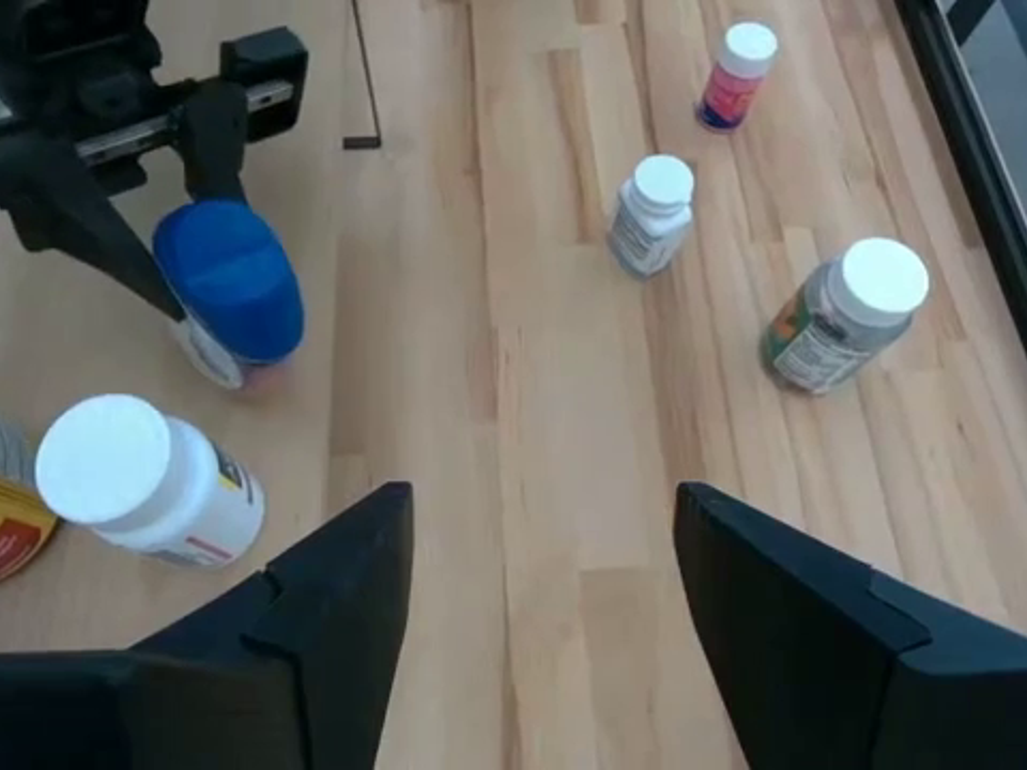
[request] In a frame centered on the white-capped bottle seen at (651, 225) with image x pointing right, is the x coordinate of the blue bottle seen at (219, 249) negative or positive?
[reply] negative
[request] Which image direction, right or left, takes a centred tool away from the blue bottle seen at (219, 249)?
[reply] right
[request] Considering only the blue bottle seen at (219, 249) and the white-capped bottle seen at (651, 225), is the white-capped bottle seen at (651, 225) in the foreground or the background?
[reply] the background
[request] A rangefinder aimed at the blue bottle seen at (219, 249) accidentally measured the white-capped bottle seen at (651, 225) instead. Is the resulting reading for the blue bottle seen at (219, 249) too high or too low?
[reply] too high
